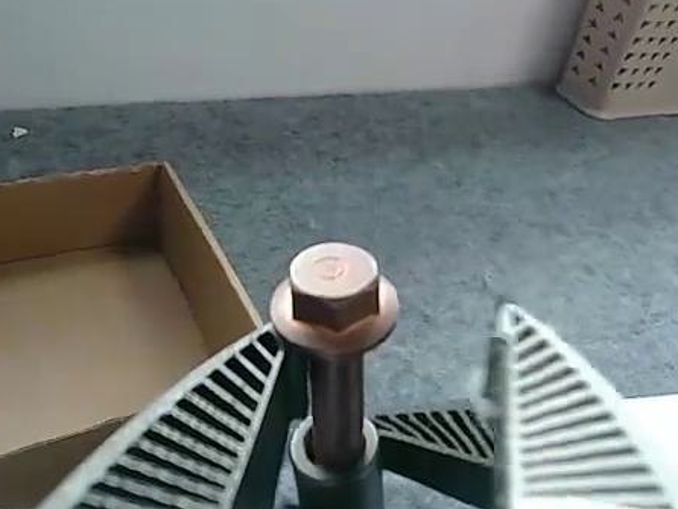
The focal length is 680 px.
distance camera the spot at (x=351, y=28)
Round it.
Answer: 55 cm.
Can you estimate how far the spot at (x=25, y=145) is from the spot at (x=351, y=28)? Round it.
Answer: 26 cm.
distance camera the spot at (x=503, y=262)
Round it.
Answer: 44 cm.
